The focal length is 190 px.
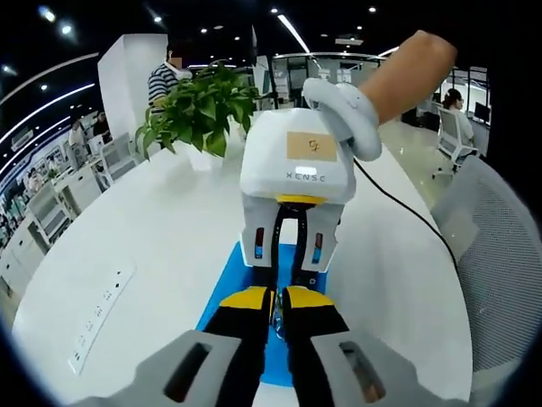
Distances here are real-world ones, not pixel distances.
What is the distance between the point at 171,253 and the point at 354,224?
1.124ft

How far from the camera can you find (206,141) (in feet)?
1.58

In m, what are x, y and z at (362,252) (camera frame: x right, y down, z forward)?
(0.143, 0.078, 0.268)

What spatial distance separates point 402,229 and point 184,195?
1.720ft

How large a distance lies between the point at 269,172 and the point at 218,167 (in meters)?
0.55

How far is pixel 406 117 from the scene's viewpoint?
365.7 centimetres

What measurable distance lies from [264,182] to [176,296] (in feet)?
0.83

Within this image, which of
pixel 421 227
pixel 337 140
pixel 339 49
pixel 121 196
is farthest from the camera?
pixel 339 49

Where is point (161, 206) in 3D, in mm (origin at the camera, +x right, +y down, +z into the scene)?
(-296, 9, 455)

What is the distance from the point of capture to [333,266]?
0.26 metres

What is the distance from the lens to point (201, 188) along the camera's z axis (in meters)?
0.50

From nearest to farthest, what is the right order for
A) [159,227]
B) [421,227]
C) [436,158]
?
[421,227] → [159,227] → [436,158]

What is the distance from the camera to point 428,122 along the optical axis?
10.893 feet

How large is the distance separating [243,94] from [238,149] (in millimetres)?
286

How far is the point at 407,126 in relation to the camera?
365.4cm

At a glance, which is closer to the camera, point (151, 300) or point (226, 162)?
point (151, 300)

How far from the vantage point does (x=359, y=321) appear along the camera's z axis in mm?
182

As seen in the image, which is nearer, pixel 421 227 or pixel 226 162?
pixel 421 227

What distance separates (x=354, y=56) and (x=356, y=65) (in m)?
0.32

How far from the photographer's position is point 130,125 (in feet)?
7.20

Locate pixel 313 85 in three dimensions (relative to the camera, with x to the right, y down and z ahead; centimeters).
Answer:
(2.3, -6.5, 8.8)

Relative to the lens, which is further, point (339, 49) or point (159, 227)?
point (339, 49)

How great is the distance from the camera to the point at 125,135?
5.789 ft
